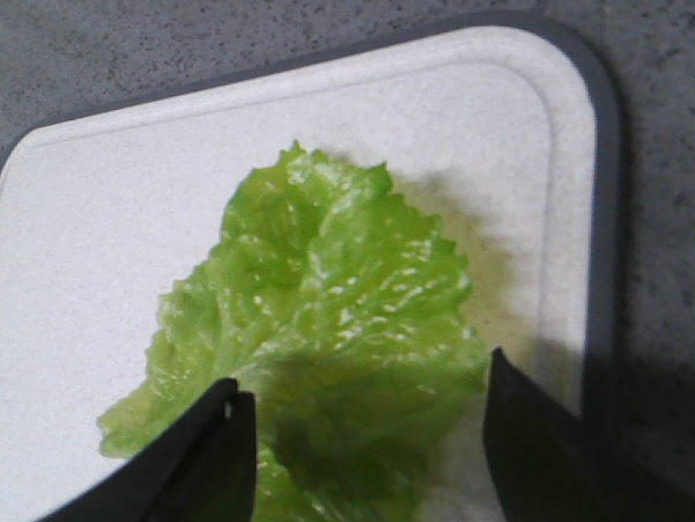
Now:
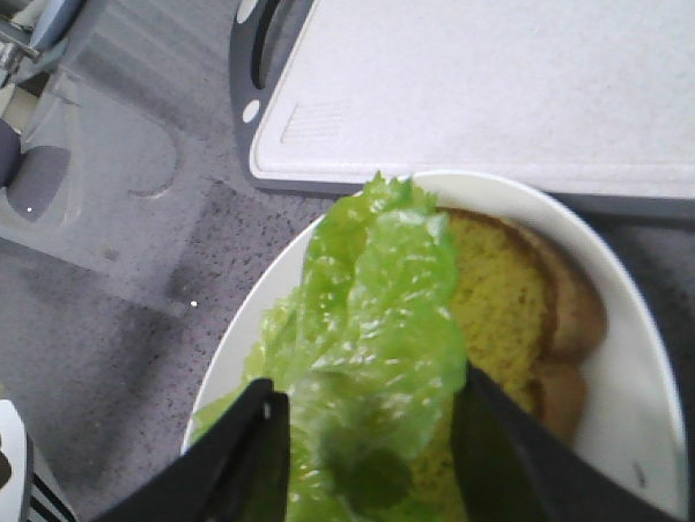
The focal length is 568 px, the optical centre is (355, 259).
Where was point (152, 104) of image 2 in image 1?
out of view
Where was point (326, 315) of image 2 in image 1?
moved
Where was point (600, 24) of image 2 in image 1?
out of view
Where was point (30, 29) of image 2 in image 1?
out of view
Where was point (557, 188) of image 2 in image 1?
out of view
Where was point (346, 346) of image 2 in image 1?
moved
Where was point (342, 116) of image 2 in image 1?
out of view
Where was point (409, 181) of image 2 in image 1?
moved
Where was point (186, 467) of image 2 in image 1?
on the gripper
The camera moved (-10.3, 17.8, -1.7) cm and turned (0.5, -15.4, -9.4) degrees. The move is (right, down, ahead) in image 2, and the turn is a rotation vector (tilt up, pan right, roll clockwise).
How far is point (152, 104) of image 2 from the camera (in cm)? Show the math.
Same point in image 1: out of view, so can't triangulate
Depth by eye ≈ 51.2 cm
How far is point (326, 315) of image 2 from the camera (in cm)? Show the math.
Same point in image 1: it moved, so can't triangulate
Depth by eye ≈ 13.4 cm
